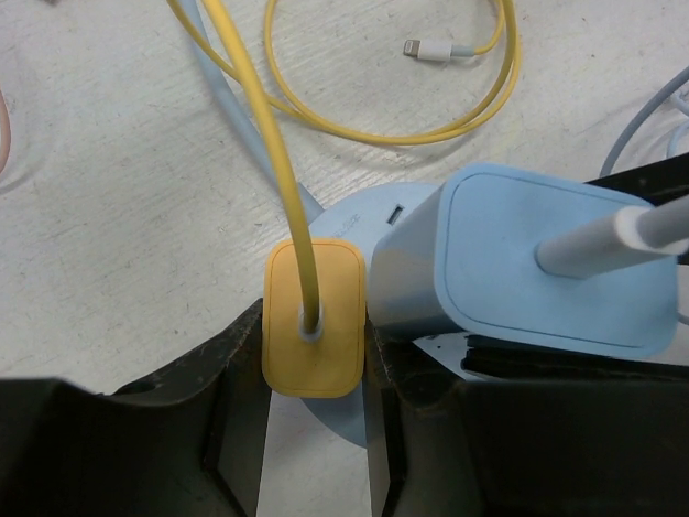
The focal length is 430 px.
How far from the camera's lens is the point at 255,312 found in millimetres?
129

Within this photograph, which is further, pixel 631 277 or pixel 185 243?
pixel 185 243

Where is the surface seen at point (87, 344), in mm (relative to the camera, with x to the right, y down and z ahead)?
(-107, 36, 176)

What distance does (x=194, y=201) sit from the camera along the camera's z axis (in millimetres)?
182

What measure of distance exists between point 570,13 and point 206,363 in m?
0.219

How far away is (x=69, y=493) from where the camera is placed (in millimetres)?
43

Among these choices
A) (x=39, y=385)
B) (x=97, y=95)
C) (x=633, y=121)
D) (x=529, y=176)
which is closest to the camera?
(x=39, y=385)

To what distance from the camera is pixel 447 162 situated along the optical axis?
7.59 inches

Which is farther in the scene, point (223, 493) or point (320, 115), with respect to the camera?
point (320, 115)

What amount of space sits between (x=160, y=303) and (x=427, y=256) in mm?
145

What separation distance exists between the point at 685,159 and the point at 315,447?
16.2 cm

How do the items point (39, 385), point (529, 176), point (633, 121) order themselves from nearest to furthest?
point (39, 385) < point (529, 176) < point (633, 121)

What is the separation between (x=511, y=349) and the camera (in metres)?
0.087

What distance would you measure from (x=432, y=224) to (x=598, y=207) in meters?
0.027

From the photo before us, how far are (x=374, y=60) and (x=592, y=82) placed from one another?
0.102 m

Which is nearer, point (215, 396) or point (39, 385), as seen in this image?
point (39, 385)

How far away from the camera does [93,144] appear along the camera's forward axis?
7.04 inches

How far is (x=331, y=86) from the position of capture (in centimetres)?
18.9

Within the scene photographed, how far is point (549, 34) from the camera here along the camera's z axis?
7.84 inches

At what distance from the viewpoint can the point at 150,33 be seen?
182 millimetres

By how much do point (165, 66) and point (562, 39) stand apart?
0.587 ft

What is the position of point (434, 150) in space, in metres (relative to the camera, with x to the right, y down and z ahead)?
(0.040, -0.048, 0.192)

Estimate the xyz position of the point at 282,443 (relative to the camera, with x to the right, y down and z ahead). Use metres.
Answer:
(-0.026, 0.079, 0.182)
